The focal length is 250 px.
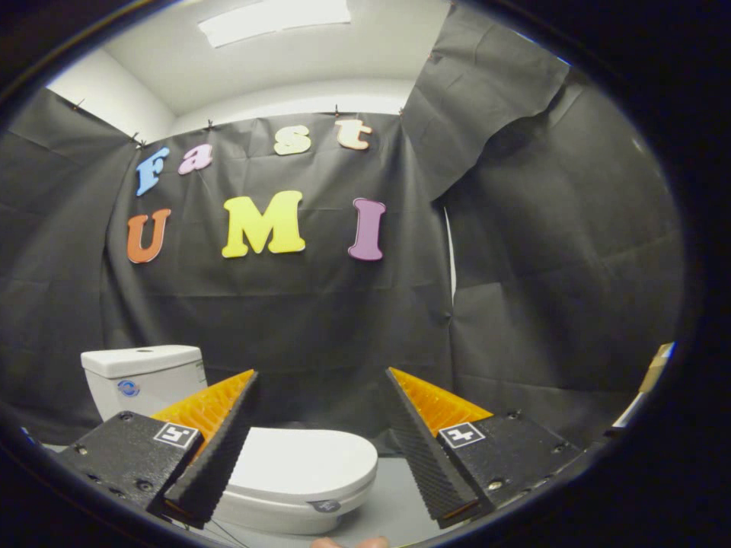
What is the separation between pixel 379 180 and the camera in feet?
3.66

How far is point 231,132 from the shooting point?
1076mm

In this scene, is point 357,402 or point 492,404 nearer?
point 492,404

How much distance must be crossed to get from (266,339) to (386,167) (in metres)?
1.11

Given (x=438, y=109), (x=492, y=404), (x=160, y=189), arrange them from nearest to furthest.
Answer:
(x=492, y=404) → (x=438, y=109) → (x=160, y=189)

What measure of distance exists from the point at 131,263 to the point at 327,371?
50.19 inches

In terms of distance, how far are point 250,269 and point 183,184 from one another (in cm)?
73.5

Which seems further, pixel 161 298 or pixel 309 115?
pixel 309 115

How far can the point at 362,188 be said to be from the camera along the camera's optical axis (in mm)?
1107

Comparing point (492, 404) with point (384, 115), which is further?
point (384, 115)

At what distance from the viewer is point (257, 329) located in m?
0.99

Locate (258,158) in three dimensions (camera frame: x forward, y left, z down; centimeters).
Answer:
(106.8, 53.5, -71.0)

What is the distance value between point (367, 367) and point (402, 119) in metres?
1.59

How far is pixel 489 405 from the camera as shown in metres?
0.64

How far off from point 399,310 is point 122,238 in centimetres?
160.9

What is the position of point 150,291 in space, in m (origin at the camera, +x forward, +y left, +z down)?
(0.891, 1.088, 0.098)

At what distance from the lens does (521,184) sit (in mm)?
564

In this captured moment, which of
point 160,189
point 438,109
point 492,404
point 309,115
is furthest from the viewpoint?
point 309,115

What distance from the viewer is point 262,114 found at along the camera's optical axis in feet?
4.12

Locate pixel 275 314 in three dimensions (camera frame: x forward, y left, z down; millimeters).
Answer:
(1006, 390, 205)

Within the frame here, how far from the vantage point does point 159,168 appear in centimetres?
97.3

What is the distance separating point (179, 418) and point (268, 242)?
1.03 metres

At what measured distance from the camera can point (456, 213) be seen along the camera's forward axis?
3.109ft
